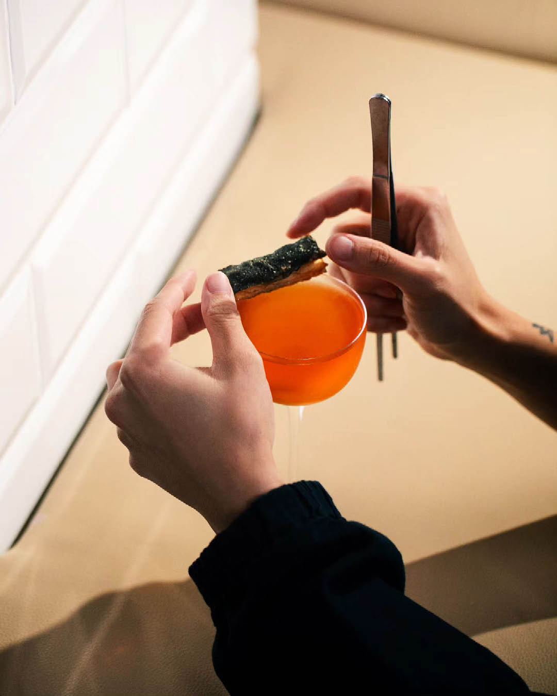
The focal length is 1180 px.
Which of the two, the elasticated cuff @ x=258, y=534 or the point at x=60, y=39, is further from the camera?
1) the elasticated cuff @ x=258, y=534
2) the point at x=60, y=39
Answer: 2
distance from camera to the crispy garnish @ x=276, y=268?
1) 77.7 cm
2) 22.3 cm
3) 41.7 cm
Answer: 1
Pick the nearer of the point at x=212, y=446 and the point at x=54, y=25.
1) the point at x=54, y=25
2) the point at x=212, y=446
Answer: 2
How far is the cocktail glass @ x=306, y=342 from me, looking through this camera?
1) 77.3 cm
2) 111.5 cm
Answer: 1
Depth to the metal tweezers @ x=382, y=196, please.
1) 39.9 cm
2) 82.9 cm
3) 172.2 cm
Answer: 2
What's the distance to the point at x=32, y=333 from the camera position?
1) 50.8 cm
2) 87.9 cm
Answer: 2
